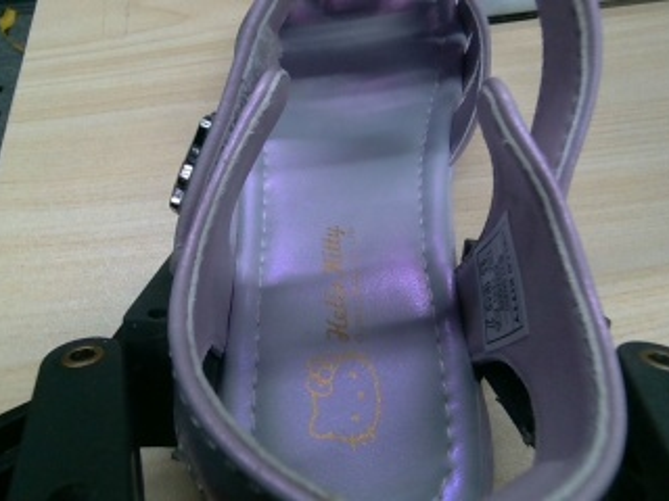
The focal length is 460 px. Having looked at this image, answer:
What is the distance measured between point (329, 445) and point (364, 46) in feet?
0.329

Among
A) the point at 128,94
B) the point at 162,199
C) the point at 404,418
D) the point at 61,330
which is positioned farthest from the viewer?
the point at 128,94

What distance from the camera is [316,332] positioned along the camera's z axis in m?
0.087

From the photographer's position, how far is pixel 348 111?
4.72 inches

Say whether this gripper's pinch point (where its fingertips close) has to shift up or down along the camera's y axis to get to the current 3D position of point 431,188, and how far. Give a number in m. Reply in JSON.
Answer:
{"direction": "up", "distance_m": 0.021}

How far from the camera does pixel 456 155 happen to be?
0.120 meters

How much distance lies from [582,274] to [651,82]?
13.4 cm

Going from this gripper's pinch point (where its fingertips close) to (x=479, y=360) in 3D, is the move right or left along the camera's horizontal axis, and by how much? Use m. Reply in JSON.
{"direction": "right", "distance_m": 0.023}

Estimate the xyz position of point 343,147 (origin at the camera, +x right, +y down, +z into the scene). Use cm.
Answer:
(0.2, -2.6, 11.4)

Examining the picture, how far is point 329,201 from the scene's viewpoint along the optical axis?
103 mm

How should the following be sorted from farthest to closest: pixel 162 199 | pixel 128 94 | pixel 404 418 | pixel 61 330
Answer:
pixel 128 94
pixel 162 199
pixel 61 330
pixel 404 418

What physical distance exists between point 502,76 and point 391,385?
12.3 centimetres

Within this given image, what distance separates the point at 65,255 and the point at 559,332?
4.53 inches

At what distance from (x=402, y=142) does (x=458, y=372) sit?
5.7 centimetres

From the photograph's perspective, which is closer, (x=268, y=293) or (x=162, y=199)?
(x=268, y=293)

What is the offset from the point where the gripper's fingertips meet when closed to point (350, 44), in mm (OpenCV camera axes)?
(2, -63, 9)

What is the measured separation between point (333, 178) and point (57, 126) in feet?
0.317

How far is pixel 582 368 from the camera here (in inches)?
2.41

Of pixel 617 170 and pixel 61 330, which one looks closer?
pixel 61 330

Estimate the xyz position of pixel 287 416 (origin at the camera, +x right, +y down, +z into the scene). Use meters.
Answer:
(-0.008, 0.029, 0.078)

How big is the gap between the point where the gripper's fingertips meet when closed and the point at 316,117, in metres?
0.043

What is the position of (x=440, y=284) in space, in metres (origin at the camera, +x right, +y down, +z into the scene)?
(0.021, 0.007, 0.092)

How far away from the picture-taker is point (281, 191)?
106mm

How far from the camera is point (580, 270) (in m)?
0.065

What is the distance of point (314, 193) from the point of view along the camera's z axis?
0.105 m

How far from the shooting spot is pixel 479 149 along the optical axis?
13.5cm

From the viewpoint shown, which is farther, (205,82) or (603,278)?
(205,82)
